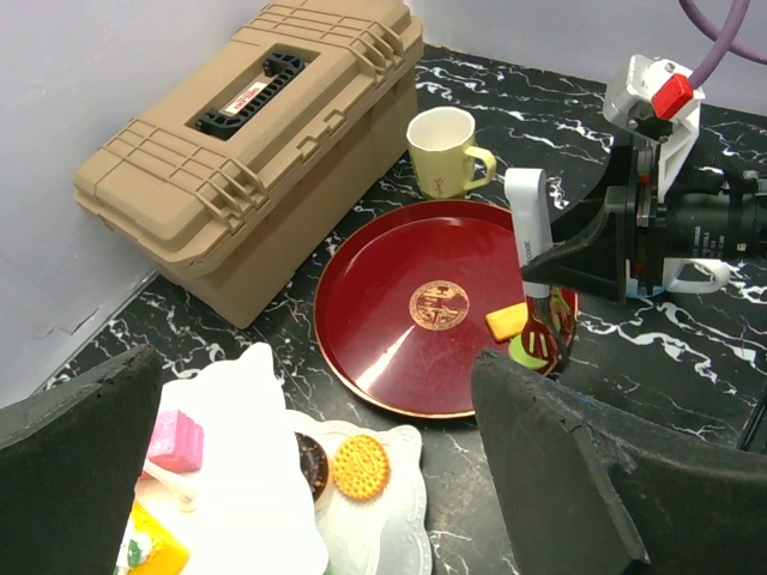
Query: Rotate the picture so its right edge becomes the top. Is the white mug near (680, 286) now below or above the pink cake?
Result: Above.
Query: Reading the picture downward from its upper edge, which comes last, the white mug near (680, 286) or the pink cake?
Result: The pink cake.
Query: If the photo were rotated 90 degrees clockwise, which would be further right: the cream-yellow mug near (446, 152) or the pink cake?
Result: The cream-yellow mug.
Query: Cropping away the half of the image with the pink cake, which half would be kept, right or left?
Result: Right.
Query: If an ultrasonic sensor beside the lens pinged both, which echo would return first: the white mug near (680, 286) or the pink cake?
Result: The pink cake.
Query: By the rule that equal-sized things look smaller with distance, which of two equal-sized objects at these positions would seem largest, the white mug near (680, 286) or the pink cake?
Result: The pink cake.
